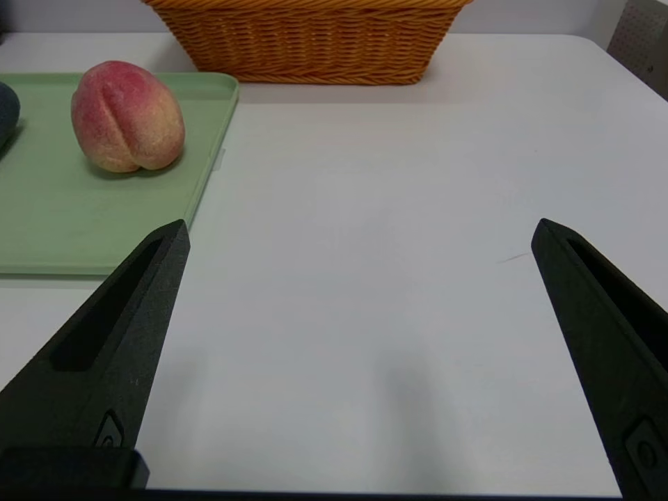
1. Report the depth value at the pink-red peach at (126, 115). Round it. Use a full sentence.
As far as I can tell, the pink-red peach at (126, 115) is 28 centimetres from the camera.
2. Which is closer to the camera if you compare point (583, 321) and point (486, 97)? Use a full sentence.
Checking point (583, 321) against point (486, 97), the one with less depth is point (583, 321).
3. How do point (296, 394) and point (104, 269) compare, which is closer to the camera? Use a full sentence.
Looking at point (296, 394) and point (104, 269), the camera sits closer to point (296, 394).
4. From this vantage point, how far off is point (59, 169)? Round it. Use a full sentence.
The range from the camera to point (59, 169) is 33 centimetres.
